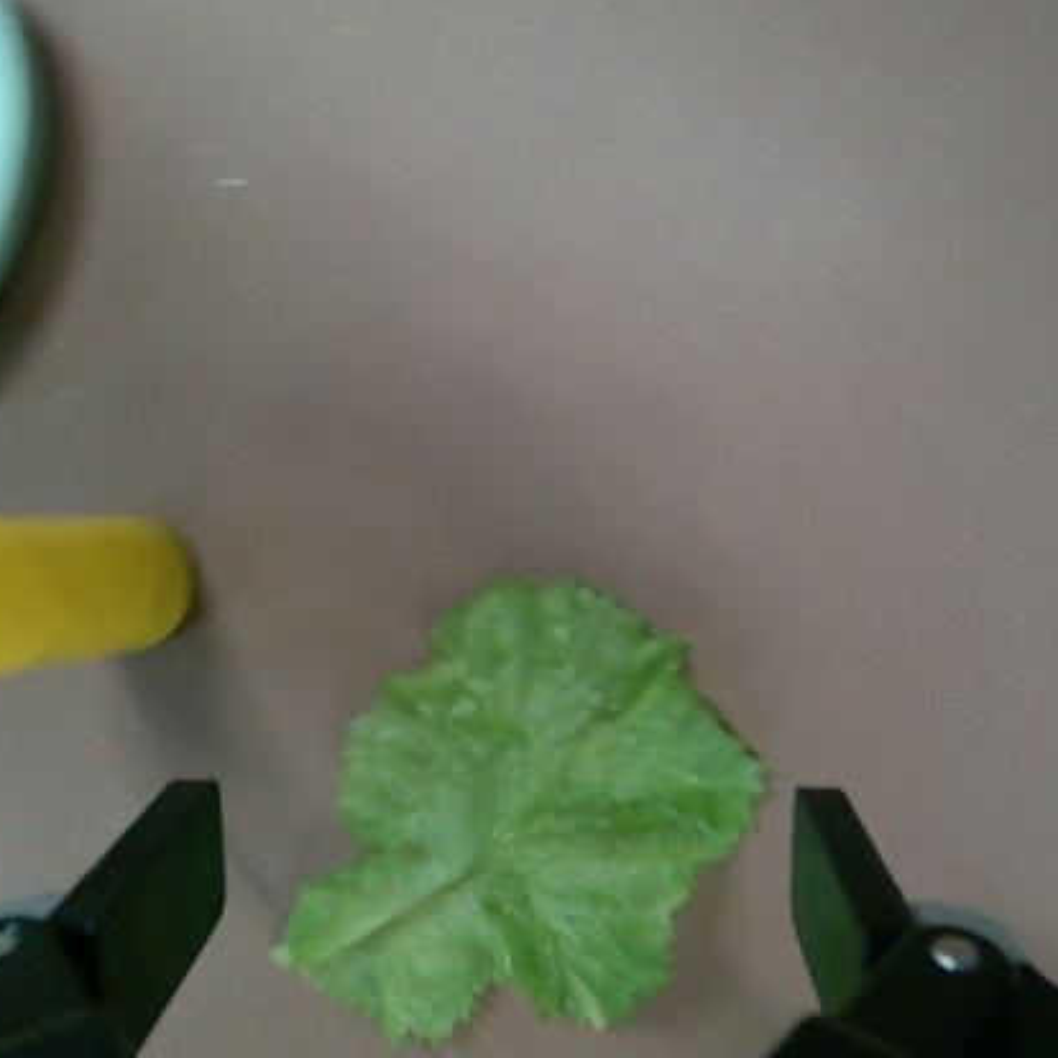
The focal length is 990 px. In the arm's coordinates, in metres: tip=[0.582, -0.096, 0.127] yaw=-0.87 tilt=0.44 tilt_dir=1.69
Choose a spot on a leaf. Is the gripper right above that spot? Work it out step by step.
Leaf: pixel (527, 839)
Spot straight below the gripper: (701, 709)
Offset right in the image ≈ -0.052 m
Offset up in the image ≈ -0.038 m
Image right, in the arm's axes = (cos(yaw), sin(yaw)) = (cos(-0.87), sin(-0.87)) = (0.645, -0.764)
Image up, in the arm's axes = (-sin(yaw), cos(yaw)) = (0.764, 0.645)
Move = offset right × image right + offset up × image up = -0.052 × (0.645, -0.764) + (-0.038) × (0.764, 0.645) = (-0.063, 0.015) m
Target = tip + move = (0.582, -0.096) + (-0.063, 0.015) = (0.519, -0.081) m
Distance to move = √((-0.063)² + 0.015²) = 0.065 m
Lined up (within 0.02 m)? 0.065 ≥ 0.02, so no
